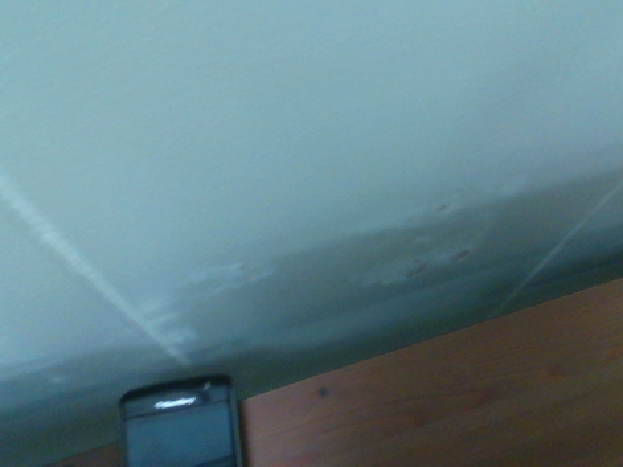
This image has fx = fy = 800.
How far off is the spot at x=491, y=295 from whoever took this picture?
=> 56.4 cm
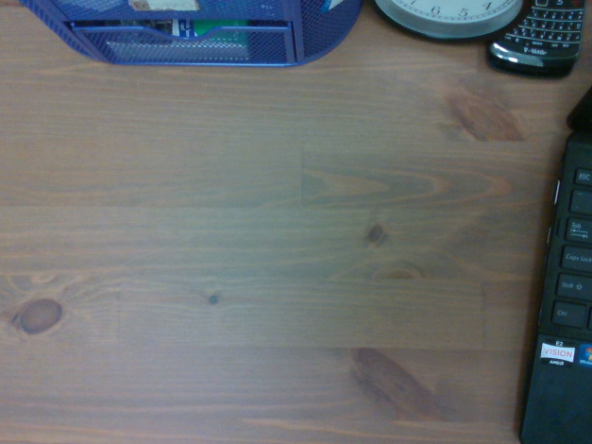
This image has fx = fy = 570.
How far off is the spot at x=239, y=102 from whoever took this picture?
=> 38.6 cm
